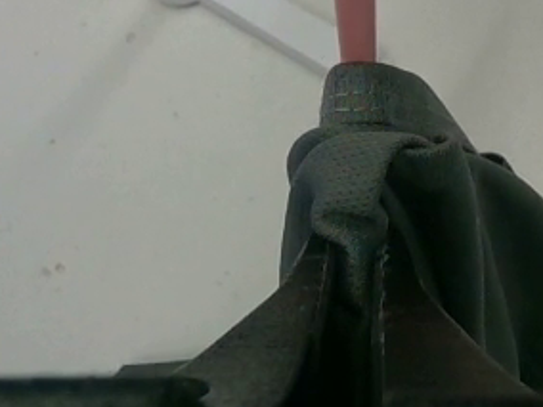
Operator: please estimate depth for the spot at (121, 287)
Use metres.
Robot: 0.536 m.
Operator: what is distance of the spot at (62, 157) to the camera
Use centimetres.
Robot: I'd say 58.6 cm.
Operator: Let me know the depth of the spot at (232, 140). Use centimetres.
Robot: Its depth is about 53.5 cm.
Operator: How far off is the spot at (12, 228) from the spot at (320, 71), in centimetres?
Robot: Around 25.6 cm, point to point.
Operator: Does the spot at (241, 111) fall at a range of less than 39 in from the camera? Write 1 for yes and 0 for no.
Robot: 1
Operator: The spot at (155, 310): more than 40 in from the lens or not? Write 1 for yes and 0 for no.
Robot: 0
